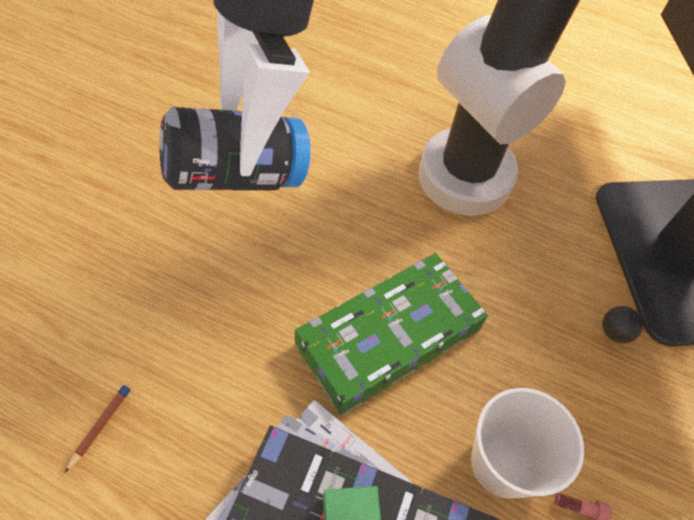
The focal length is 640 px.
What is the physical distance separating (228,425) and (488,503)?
0.254 m

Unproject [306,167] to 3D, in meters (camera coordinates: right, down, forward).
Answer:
(-0.032, -0.072, 0.498)

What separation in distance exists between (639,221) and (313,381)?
1.430 feet

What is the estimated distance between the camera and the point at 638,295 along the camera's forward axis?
0.706 meters

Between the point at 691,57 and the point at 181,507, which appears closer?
the point at 181,507

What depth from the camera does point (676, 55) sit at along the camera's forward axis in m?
0.943

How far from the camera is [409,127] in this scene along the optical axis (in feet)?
2.721

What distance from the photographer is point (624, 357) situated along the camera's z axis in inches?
26.64

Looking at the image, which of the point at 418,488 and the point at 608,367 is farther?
the point at 608,367

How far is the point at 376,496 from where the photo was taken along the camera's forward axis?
0.515 meters

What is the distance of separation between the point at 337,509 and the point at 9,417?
32.7 centimetres

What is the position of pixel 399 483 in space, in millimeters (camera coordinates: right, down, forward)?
(45, 193, 550)

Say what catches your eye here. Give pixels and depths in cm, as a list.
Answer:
- ball (622,324): 65.6 cm
- jar (216,152): 46.1 cm
- box (388,332): 63.1 cm
- cup (526,445): 61.5 cm

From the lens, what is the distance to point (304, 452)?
558mm

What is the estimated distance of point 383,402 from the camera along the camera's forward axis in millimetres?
632

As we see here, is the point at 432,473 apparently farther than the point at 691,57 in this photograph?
No

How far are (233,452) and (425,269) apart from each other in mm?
266

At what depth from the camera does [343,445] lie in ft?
1.936
